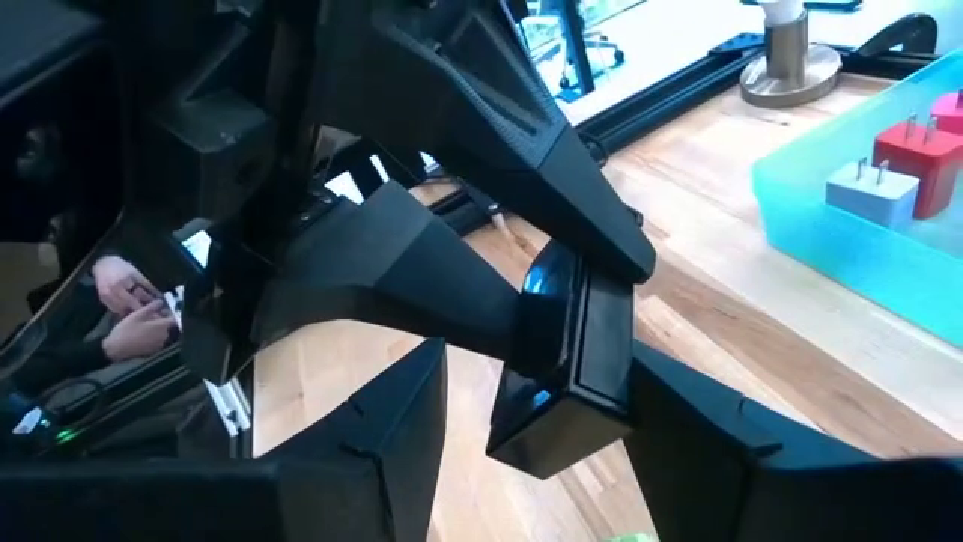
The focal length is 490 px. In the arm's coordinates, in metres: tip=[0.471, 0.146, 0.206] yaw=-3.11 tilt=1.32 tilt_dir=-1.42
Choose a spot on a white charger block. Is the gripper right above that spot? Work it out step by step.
White charger block: pixel (877, 200)
Going straight down, the gripper lands at: (538, 353)
Error right in the picture: about 0.194 m
Error up in the picture: about 0.208 m
Picture right, in the arm's axes = (cos(yaw), sin(yaw)) = (cos(-3.11), sin(-3.11)) = (-1.000, -0.032)
Picture up, in the arm's axes = (-sin(yaw), cos(yaw)) = (0.032, -1.000)
Move = error right * picture right + error up * picture up = 0.194 * (-1.000, -0.032) + 0.208 * (0.032, -1.000) = (-0.187, -0.214) m
Goal = tip + move = (0.471, 0.146) + (-0.187, -0.214) = (0.284, -0.068) m
Length of the move = sqrt((-0.187)^2 + (-0.214)^2) = 0.284 m
Lined up (within 0.02 m)? 0.284 >= 0.02, so no
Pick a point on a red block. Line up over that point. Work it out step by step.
Red block: pixel (924, 157)
Going straight down, the gripper lands at: (538, 353)
Error right in the picture: about 0.240 m
Error up in the picture: about 0.238 m
Picture right, in the arm's axes = (cos(yaw), sin(yaw)) = (cos(-3.11), sin(-3.11)) = (-1.000, -0.032)
Picture up, in the arm's axes = (-sin(yaw), cos(yaw)) = (0.032, -1.000)
Move = error right * picture right + error up * picture up = 0.240 * (-1.000, -0.032) + 0.238 * (0.032, -1.000) = (-0.232, -0.246) m
Goal = tip + move = (0.471, 0.146) + (-0.232, -0.246) = (0.239, -0.100) m
Length of the move = sqrt((-0.232)^2 + (-0.246)^2) = 0.338 m
Lined up before the move (within 0.02 m)? 0.338 >= 0.02, so no
